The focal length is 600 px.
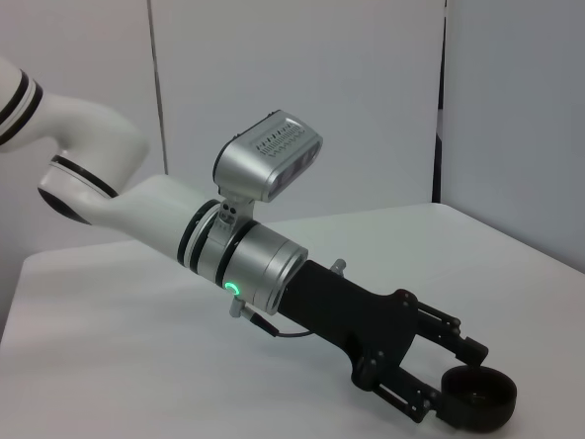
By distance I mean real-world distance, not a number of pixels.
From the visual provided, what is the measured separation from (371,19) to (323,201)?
262mm

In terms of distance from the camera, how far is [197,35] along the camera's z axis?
744 mm

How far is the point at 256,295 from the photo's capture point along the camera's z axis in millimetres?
429

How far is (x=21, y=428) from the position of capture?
441 mm

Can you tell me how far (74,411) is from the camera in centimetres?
45.7

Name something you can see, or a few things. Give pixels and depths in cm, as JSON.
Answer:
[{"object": "teacup", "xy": [479, 397], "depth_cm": 44.7}]

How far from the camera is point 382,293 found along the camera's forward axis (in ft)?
2.10

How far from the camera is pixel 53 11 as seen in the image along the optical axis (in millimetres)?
686

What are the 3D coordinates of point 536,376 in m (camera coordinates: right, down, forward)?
(0.197, 0.127, 0.485)

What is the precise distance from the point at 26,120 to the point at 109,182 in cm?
7.5

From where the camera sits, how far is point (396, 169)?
90.4 cm

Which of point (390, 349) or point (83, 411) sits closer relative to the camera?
point (390, 349)

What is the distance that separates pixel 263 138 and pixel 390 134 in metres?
0.51

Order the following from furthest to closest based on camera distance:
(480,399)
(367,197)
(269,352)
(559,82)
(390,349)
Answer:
1. (367,197)
2. (559,82)
3. (269,352)
4. (480,399)
5. (390,349)

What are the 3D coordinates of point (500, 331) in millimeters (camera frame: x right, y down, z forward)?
(193, 104, 555)

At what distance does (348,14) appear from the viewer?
797mm

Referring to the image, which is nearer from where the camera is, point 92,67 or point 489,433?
point 489,433

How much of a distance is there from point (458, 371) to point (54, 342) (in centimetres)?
35.7
